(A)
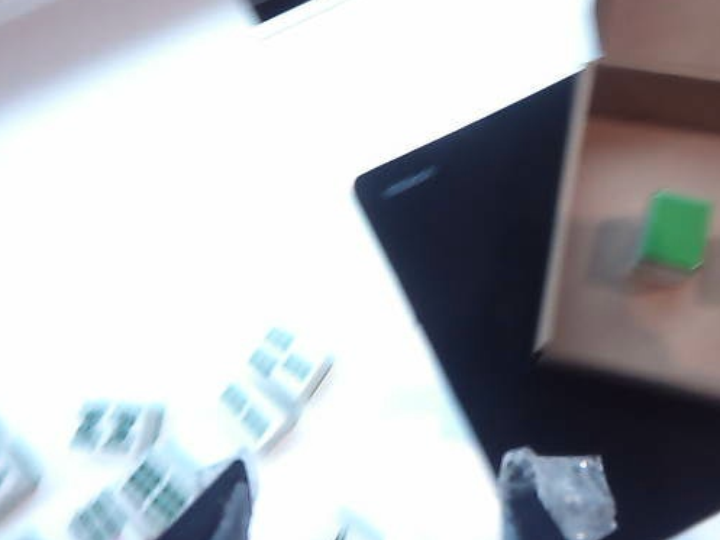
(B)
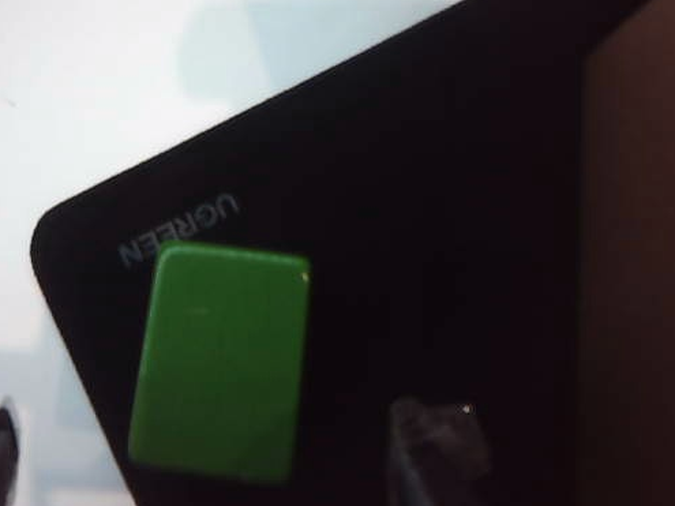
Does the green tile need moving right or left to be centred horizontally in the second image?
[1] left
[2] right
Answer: [2]
